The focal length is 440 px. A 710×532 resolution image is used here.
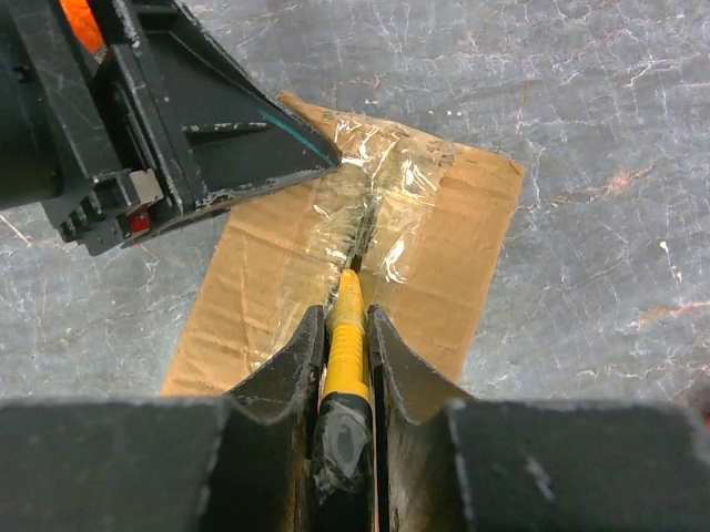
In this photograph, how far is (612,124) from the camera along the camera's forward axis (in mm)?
316

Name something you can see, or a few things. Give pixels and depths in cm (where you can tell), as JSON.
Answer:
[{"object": "box", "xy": [466, 233]}, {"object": "yellow utility knife", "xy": [347, 355], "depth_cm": 10.8}]

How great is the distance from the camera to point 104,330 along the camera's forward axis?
31.9 cm

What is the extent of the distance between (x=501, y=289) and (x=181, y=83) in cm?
25.1

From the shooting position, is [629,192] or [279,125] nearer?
[279,125]

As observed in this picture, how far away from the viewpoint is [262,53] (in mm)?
319

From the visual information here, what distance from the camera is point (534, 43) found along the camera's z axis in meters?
0.32

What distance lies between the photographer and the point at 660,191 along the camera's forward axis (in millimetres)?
315

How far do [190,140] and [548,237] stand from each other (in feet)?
0.86

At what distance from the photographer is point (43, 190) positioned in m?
0.14

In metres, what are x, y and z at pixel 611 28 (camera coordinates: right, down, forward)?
(0.191, -0.176, 0.316)

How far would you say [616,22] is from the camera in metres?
0.32

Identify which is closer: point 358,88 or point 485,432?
point 485,432

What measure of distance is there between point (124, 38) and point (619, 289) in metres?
0.33

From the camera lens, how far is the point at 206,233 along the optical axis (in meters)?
0.32

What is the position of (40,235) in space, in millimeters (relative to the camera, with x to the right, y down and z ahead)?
(-233, -23, 320)

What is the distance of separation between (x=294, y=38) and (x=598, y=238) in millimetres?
268

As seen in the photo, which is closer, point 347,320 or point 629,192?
point 347,320
